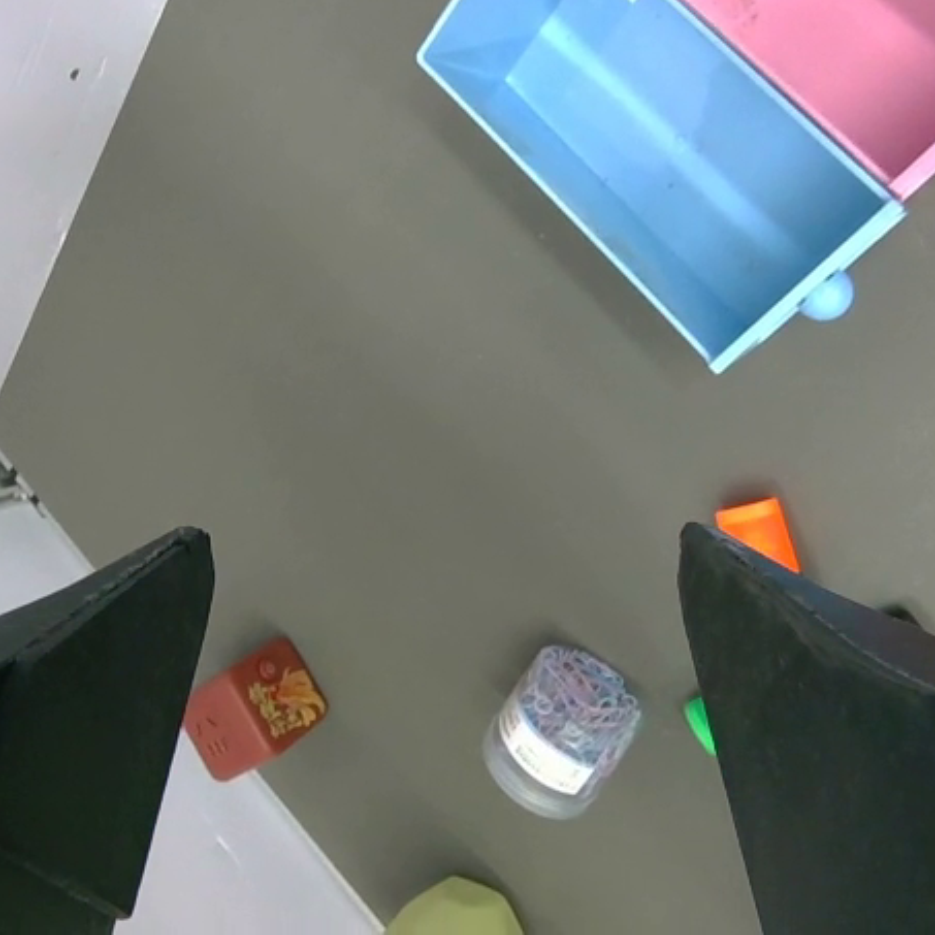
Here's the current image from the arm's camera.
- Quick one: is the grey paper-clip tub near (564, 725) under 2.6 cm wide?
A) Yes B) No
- B) No
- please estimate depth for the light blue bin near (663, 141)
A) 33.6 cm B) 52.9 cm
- A) 33.6 cm
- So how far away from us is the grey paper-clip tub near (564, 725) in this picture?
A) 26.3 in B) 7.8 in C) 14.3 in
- C) 14.3 in
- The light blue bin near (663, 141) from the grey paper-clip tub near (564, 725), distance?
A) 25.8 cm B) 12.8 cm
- A) 25.8 cm
